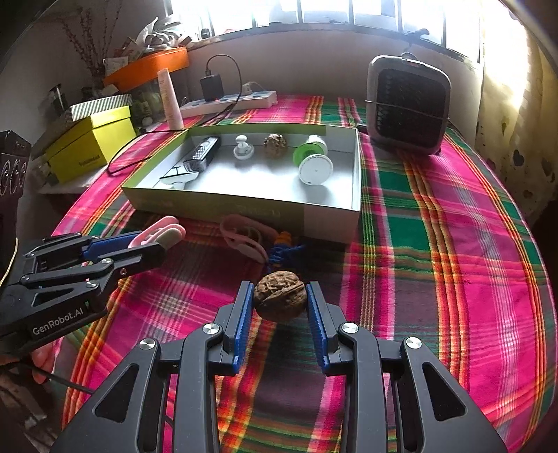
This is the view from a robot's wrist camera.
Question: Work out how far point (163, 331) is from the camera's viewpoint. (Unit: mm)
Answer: ~125 millimeters

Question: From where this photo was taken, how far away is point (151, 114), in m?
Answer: ~0.485 meters

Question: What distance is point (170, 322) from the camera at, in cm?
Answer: ~12.9 centimeters

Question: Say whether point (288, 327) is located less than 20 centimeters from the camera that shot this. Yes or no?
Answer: yes

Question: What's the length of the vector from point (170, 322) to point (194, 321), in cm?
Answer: ~2.0 centimeters

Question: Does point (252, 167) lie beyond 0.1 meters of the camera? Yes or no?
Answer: yes

